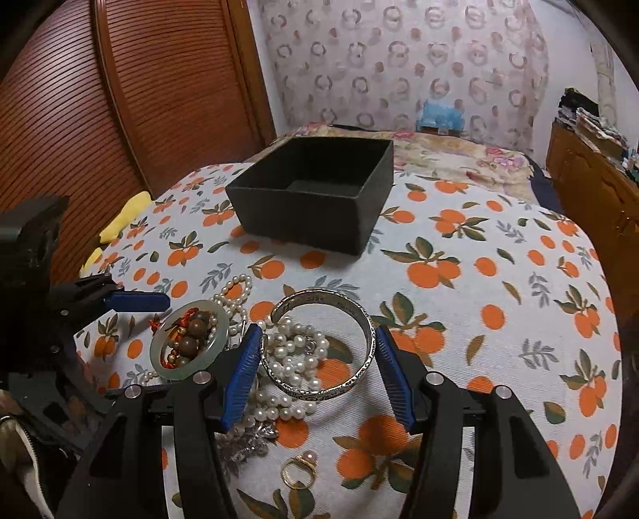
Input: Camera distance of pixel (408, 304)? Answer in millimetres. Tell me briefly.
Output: Pixel (408, 304) is at a depth of 163mm.
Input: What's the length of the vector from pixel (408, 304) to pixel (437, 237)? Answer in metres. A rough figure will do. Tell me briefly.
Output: The distance from pixel (408, 304) to pixel (437, 237) is 0.08m.
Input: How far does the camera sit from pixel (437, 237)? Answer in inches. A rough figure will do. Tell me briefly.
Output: From the lens, pixel (437, 237) is about 8in away.
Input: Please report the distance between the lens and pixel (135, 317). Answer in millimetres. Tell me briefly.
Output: Along the camera's viewing axis, pixel (135, 317) is 194mm out.
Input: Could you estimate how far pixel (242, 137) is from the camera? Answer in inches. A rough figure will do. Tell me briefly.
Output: Along the camera's viewing axis, pixel (242, 137) is 45in out.
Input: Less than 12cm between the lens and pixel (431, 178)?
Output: No
